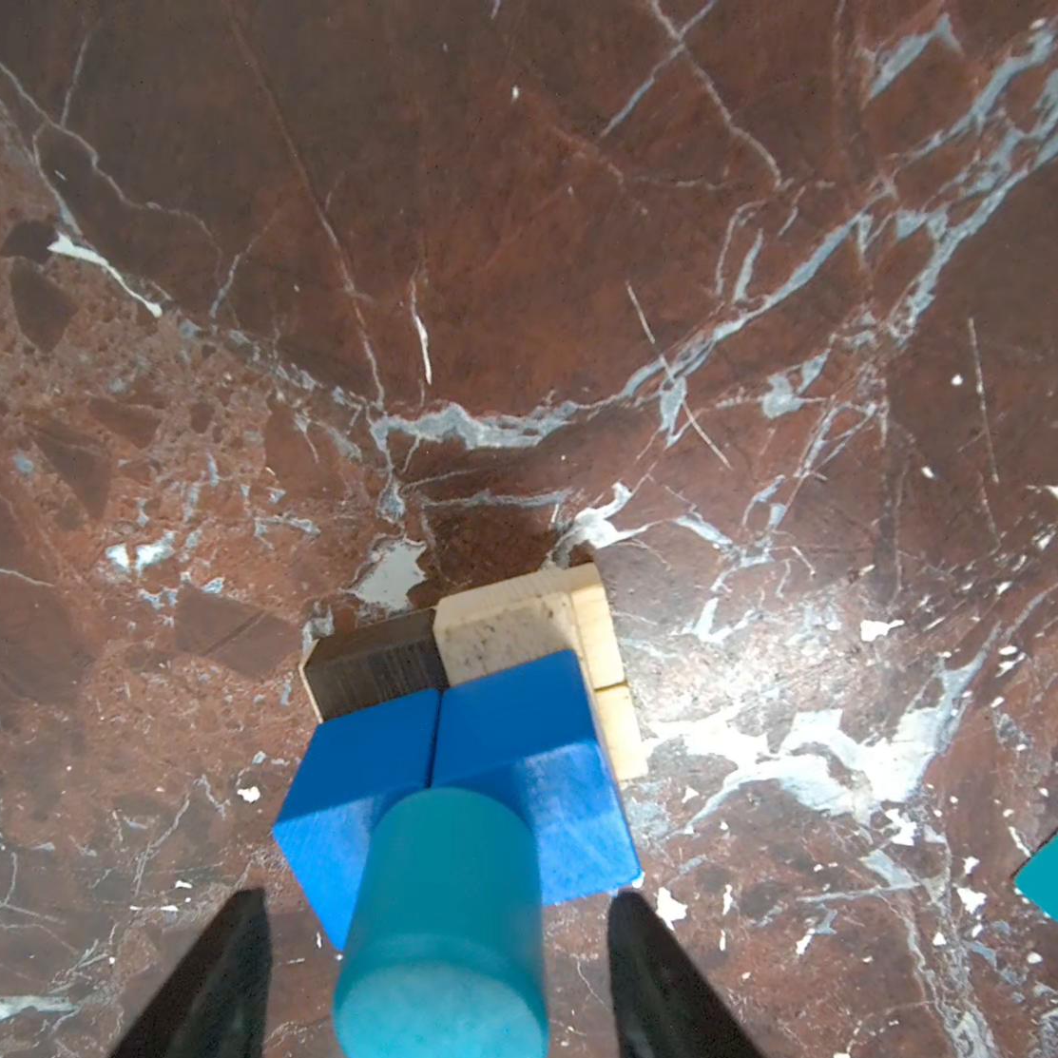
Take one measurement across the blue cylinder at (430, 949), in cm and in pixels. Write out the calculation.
True size ~ 2.7 cm
Edge pixels: (345, 955), (542, 943)
Size in pixels = sqrt((542 - 345)**2 + (955 - 943)**2) = 197 px
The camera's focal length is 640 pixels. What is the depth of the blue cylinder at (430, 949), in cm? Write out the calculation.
Depth = focal length * true size / size in pixels = 640 * 2.7 / 197 = 8.8 cm
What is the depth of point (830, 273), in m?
0.132
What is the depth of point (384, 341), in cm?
14.4
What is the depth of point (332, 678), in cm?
13.9
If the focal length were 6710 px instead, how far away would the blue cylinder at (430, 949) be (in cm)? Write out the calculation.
Depth = focal length * true size / size in pixels = 6710 * 2.7 / 197 = 92.0 cm
